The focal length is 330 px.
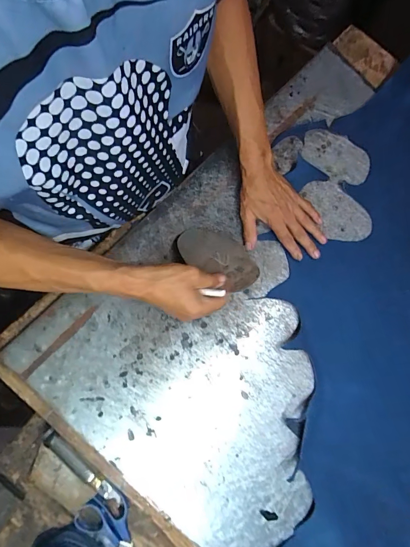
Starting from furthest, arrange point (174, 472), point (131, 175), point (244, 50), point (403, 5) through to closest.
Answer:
1. point (403, 5)
2. point (174, 472)
3. point (244, 50)
4. point (131, 175)

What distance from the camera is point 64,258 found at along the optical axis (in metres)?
0.385

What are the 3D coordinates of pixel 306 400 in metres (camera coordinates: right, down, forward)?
(0.157, 0.196, 0.518)

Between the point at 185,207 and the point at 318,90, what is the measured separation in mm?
327

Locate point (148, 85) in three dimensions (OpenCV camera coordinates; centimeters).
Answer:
(-5.4, -18.1, 32.1)

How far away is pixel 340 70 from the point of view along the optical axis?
1.972ft

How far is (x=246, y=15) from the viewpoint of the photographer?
418 millimetres

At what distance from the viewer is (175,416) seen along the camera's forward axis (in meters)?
0.497

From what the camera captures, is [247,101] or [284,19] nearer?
[247,101]

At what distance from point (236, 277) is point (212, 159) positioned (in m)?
0.217

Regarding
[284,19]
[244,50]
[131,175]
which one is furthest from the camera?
[284,19]

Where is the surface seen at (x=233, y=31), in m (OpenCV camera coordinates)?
(0.036, -0.306, 0.423)

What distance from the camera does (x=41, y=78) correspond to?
22.9cm

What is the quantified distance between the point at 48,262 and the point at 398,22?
138.2 centimetres

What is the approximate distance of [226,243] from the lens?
0.525 m

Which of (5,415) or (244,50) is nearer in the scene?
(244,50)

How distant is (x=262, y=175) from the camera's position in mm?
515

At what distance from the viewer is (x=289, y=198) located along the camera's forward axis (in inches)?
21.10

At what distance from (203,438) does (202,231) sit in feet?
1.034

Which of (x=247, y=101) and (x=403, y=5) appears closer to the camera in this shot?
(x=247, y=101)

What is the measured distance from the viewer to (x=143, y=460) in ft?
1.578

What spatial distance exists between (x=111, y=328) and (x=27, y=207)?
0.207m

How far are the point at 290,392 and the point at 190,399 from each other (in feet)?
0.513
